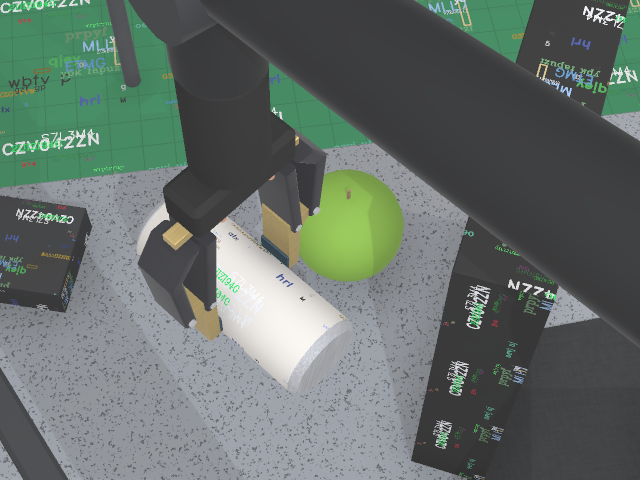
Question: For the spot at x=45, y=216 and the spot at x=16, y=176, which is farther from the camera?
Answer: the spot at x=16, y=176

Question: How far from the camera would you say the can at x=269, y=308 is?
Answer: 65.0 centimetres

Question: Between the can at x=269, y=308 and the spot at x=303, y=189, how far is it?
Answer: 6.9 centimetres

